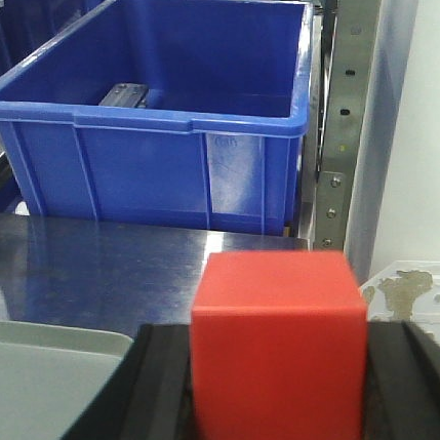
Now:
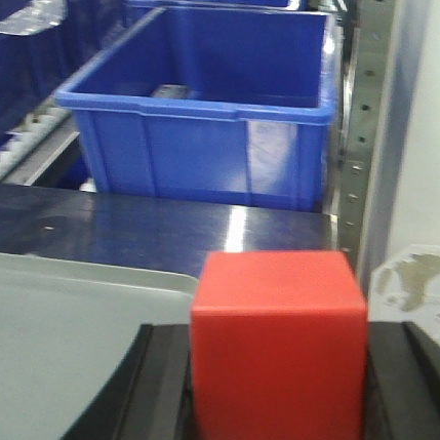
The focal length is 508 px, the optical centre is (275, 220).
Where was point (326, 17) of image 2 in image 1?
[304, 7]
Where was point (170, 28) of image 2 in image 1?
[128, 19]
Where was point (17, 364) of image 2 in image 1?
out of view
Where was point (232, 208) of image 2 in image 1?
[188, 233]
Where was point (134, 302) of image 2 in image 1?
[56, 369]
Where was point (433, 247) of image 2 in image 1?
[420, 263]
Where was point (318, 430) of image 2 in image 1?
moved
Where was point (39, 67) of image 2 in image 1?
out of view
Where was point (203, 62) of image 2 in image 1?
[165, 57]
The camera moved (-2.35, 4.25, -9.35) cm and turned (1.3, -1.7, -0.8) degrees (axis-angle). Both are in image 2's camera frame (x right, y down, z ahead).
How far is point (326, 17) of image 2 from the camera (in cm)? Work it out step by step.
Same point in image 1: (304, 7)
Lens distortion: small
Corrected for the turn = (304, 7) rotated by (-1.3, 1.7, 0.8) degrees = (322, 21)
Parallax in x = 322 - 326 = -4 px, too small to triangulate
Estimated depth ~ 96.6 cm
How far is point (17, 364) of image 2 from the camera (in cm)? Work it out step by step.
Same point in image 1: out of view, so can't triangulate
Estimated depth ~ 41.5 cm
